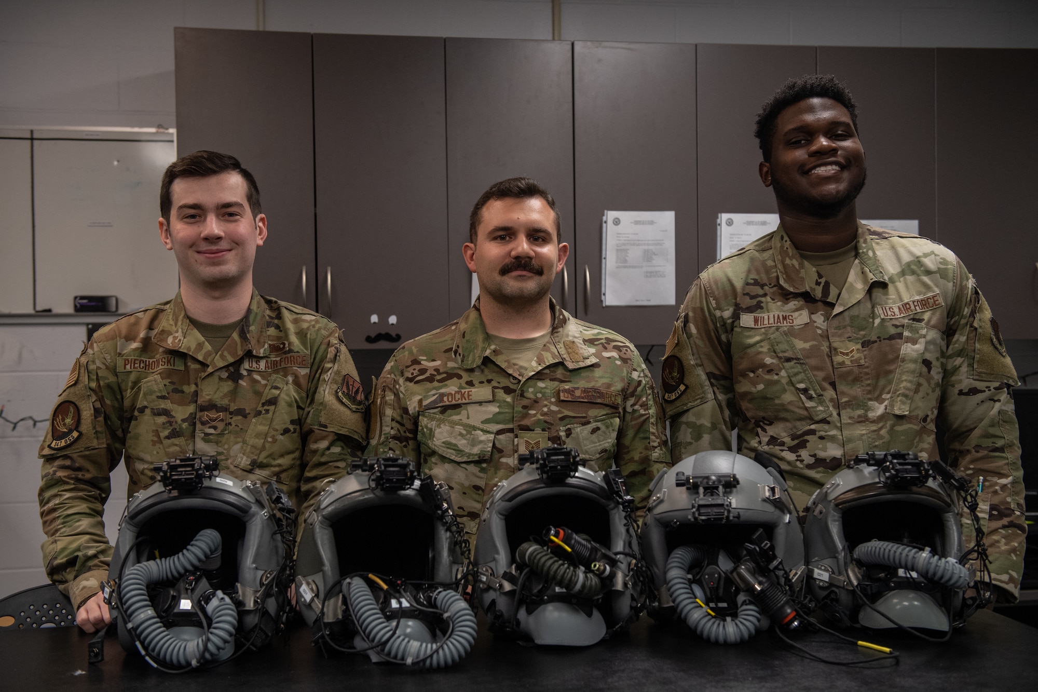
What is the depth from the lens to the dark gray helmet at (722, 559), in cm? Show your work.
Edge pixels: (722, 450), (723, 644)
Actual size across the line of sight ≈ 32.8 cm
Size in the image = √((723 − 722)² + (644 − 450)²) = 194 px
Focal length ≈ 730 px
Distance = focal length × actual size / size in the image = 730 × 32.8 / 194 = 123.4 cm
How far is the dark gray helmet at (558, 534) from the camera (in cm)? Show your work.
Edge pixels: (558, 446), (558, 646)
Actual size across the line of sight ≈ 33.0 cm
Size in the image = 646 − 446 = 200 px
Distance = focal length × actual size / size in the image = 730 × 33.0 / 200 = 120.5 cm
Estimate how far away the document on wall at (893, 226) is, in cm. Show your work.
Edge pixels: (860, 220), (918, 229)
Actual size across the line of sight ≈ 23.9 cm
Size in the image = √((918 − 860)² + (229 − 220)²) = 59 px
Distance = focal length × actual size / size in the image = 730 × 23.9 / 59 = 295.7 cm
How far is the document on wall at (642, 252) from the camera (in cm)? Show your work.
Edge pixels: (638, 211), (638, 305)
Actual size across the line of sight ≈ 36.7 cm
Size in the image = 305 − 211 = 94 px
Distance = focal length × actual size / size in the image = 730 × 36.7 / 94 = 285.0 cm
